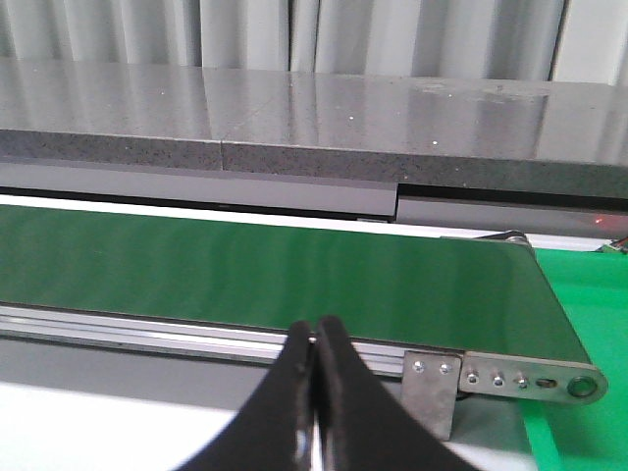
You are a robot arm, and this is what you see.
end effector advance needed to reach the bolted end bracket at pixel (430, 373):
15 centimetres
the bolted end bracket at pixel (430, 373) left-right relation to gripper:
right
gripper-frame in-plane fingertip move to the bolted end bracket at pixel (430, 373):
right 7 centimetres, down 12 centimetres
